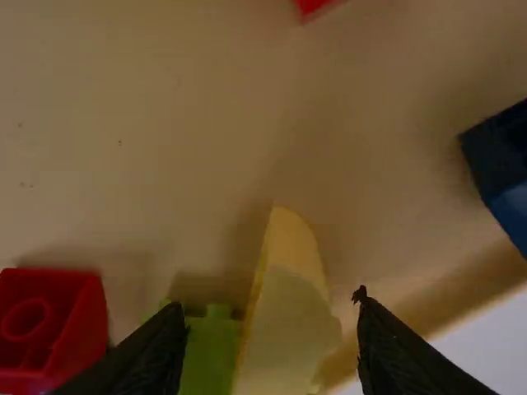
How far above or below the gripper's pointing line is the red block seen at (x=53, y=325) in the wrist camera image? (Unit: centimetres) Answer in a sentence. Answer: The vertical component of the red block seen at (x=53, y=325)'s offset from the gripper axis, in the wrist image, is 0.6 centimeters down.
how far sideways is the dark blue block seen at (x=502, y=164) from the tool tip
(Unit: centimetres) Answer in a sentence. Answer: The sideways correction needed to align the end effector with the dark blue block seen at (x=502, y=164) is 5.0 centimeters to the right.
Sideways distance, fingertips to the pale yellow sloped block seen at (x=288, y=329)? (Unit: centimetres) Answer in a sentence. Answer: Laterally, the pale yellow sloped block seen at (x=288, y=329) lies away from the gripper tips by 0.4 centimeters to the right.
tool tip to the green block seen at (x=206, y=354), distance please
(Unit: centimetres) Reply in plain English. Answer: Distance from the fingertips to the green block seen at (x=206, y=354): 2.6 centimeters.
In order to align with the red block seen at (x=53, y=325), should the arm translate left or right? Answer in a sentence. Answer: To reach the red block seen at (x=53, y=325), the hand has to go left.
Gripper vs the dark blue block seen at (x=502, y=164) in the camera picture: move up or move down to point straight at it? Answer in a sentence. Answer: To point right at the dark blue block seen at (x=502, y=164), the image-frame shift for the gripper is up.
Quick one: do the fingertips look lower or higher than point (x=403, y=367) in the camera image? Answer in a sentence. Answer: In the camera image, the fingertips appear higher than point (x=403, y=367).
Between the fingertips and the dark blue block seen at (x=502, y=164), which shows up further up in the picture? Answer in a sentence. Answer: In the picture, the dark blue block seen at (x=502, y=164) appears further up.
